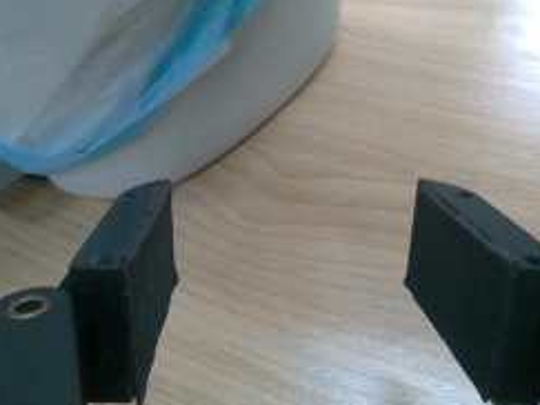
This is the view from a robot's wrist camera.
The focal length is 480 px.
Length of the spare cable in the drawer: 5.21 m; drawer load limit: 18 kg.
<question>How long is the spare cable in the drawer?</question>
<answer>5.21 m</answer>
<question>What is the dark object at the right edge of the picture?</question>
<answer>It is one of the gripper's jaws.</answer>
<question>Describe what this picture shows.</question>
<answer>Two dark gripper jaws are open above a pale wood-grain surface, with a rounded white object partly covered by white and blue plastic behind them.</answer>
<question>Is it the spot at (441, 54) or the spot at (45, 83) that's closer to the camera?</question>
<answer>the spot at (45, 83)</answer>
<question>Can you tell how far the spot at (127, 323) is from the camera in mm? No need to be exact.</question>
<answer>~71mm</answer>
<question>How long would a straight line from the spot at (321, 185) to the liner at (34, 23) be in mm? No need to be exact.</question>
<answer>~112mm</answer>
<question>is the liner at (34, 23) behind the spot at (138, 61) depth-wise</question>
<answer>no</answer>
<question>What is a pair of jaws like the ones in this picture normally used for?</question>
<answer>They are used to grasp and hold objects.</answer>
